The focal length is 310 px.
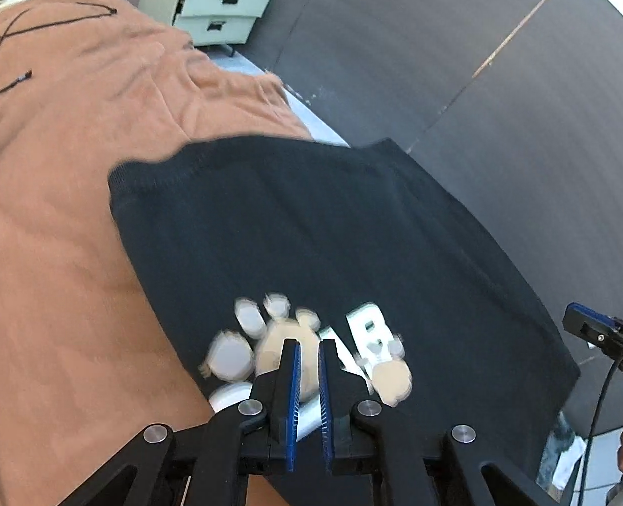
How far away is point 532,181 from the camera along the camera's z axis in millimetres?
772

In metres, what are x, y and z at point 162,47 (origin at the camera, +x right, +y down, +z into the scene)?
(-0.197, -0.278, 0.308)

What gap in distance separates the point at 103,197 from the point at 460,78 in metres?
0.98

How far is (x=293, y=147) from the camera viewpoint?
0.696 ft

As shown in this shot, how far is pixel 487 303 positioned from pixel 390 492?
0.22 metres

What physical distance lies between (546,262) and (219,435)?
3.769 feet

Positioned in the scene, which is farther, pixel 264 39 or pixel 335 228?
pixel 264 39

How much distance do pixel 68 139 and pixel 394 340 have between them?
0.31 metres

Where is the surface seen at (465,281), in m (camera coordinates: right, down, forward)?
(0.125, 0.022, 0.228)

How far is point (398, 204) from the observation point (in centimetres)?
24.3

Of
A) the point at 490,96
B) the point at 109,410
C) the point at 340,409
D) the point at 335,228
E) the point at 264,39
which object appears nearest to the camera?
the point at 340,409

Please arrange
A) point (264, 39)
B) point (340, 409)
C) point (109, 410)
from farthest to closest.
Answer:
point (264, 39) > point (109, 410) > point (340, 409)

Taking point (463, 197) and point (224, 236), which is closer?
point (224, 236)

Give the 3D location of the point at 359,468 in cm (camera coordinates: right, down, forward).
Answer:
(1.2, 5.4, 6.3)

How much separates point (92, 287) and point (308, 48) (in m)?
1.18

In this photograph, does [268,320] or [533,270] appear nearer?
[268,320]

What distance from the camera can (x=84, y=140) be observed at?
20.3cm

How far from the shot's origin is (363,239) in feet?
0.68

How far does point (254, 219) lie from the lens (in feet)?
0.57

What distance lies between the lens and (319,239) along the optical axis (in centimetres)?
18.8

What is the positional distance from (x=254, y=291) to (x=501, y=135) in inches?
37.71

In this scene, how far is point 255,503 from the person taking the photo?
0.14 meters

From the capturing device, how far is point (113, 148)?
0.697ft
